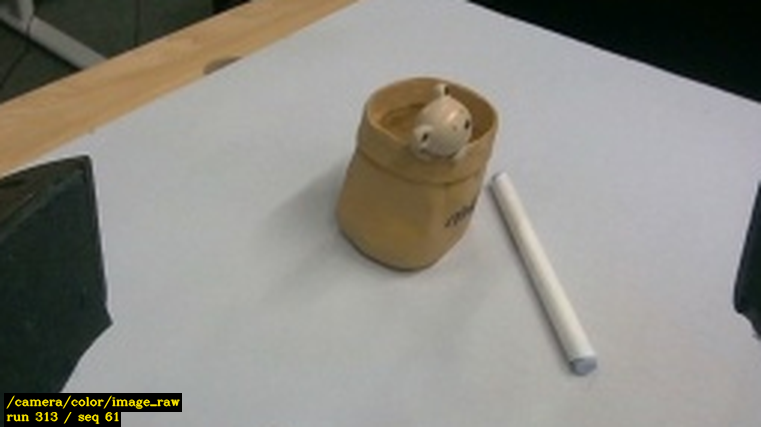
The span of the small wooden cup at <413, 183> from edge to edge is seven centimetres.
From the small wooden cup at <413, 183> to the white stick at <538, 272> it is nine centimetres.
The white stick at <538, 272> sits thirty-five centimetres from the camera.
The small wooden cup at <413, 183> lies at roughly thirty-two centimetres from the camera.
